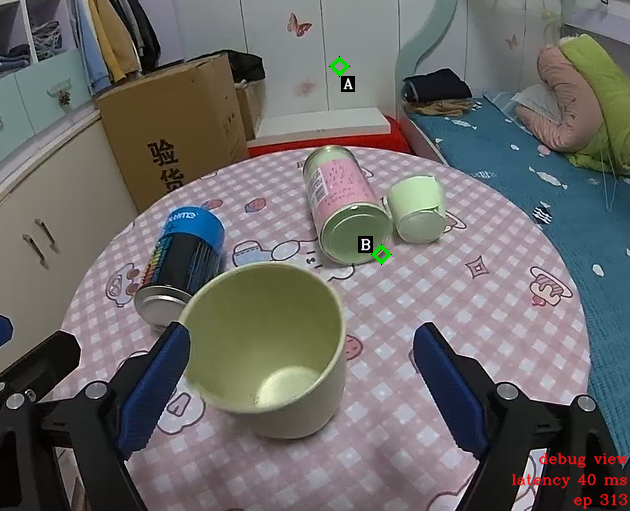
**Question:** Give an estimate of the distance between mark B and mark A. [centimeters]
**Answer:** 150.8 centimeters

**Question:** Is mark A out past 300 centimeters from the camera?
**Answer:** nope

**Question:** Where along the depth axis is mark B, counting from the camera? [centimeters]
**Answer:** 31.3 centimeters

